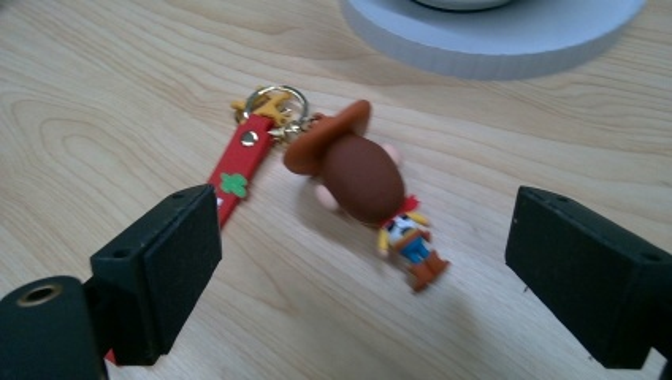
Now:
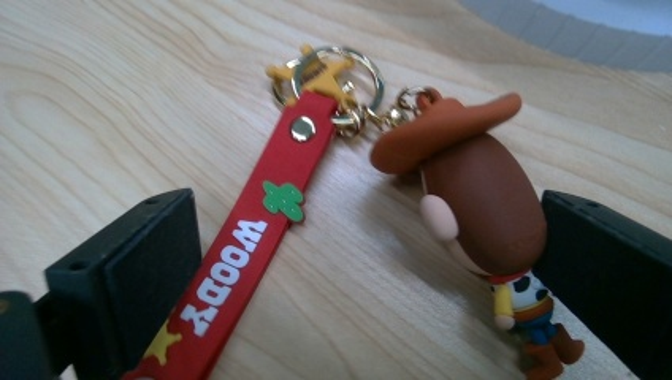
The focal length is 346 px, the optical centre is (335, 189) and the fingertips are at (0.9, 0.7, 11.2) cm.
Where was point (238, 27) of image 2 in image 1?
[215, 79]
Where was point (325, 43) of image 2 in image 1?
[272, 83]
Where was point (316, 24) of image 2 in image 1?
[269, 72]
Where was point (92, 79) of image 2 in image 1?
[116, 122]
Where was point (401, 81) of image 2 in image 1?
[325, 103]
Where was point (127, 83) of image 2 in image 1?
[139, 122]
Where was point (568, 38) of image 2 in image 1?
[441, 63]
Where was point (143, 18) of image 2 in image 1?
[151, 80]
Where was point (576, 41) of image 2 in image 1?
[447, 65]
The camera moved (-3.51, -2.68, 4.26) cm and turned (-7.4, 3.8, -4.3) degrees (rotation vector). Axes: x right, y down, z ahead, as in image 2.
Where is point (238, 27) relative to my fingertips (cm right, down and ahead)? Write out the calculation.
In image 1: (215, 79)
Lens distortion: small
Without the rotation = (215, 79) rotated by (7.4, -3.8, 4.3) degrees = (192, 13)
Shift in x = 192 − 238 = -46 px
Pixels from centre = 192 − 335 = -143 px
Depth = (focal length × move right − pixels from centre × move ahead) ÷ shift = (346 × (-3.51) − (-143) × 4.26) ÷ (-46) = (-1214.46 − (-609.18)) ÷ (-46) = -605.28 ÷ (-46) = 13.2 cm
Right of the camera = (x − centre x) × depth ÷ focal length = (238 − 335) × 13.2 ÷ 346 = -3.7 cm
Down from the camera = (y − centre y) × depth ÷ focal length = (27 − 189) × 13.2 ÷ 346 = -6.2 cm
From the fingertips = (right, down, depth) − fingertips = (-3.7, -6.2, 13.2) − (0.9, 0.7, 11.2) = (-4.6, -6.9, 2.0) cm
Between the fingers? no
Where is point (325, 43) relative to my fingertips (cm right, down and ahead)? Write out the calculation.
In image 1: (272, 83)
Lens distortion: small
Without the rotation = (272, 83) rotated by (7.4, -3.8, 4.3) degrees = (255, 24)
Shift in x = 255 − 325 = -70 px
Pixels from centre = 255 − 335 = -80 px
Depth = (focal length × move right − pixels from centre × move ahead) ÷ shift = (346 × (-3.51) − (-80) × 4.26) ÷ (-70) = (-1214.46 − (-340.8)) ÷ (-70) = -873.66 ÷ (-70) = 12.5 cm
Right of the camera = (x − centre x) × depth ÷ focal length = (325 − 335) × 12.5 ÷ 346 = -0.4 cm
Down from the camera = (y − centre y) × depth ÷ focal length = (43 − 189) × 12.5 ÷ 346 = -5.3 cm
From the fingertips = (right, down, depth) − fingertips = (-0.4, -5.3, 12.5) − (0.9, 0.7, 11.2) = (-1.3, -6.0, 1.3) cm
Between the fingers? no
